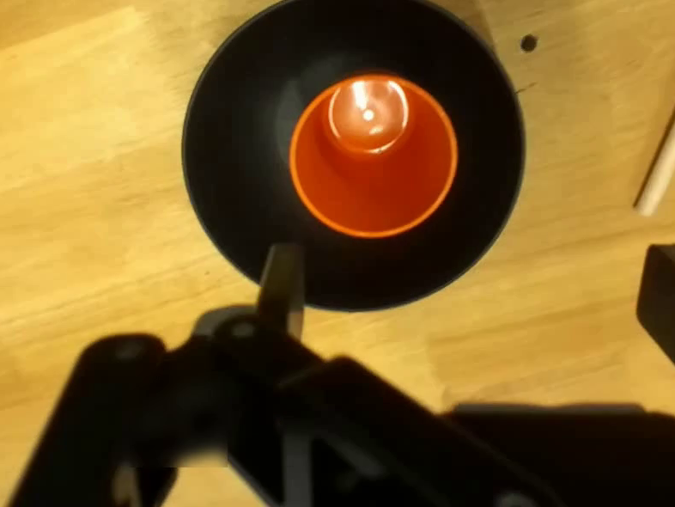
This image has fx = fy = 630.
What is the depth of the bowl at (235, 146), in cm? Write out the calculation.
True span ≈ 17.5 cm
Edge pixels: (199, 78), (509, 215)
Span in pixels = √((509 − 199)² + (215 − 78)²) = 339 px
Distance from the camera = focal length × true span ÷ span in pixels = 630 × 17.5 ÷ 339 = 32.5 cm
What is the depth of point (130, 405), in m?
0.094
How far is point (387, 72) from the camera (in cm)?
36.5
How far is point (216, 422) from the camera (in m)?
0.115
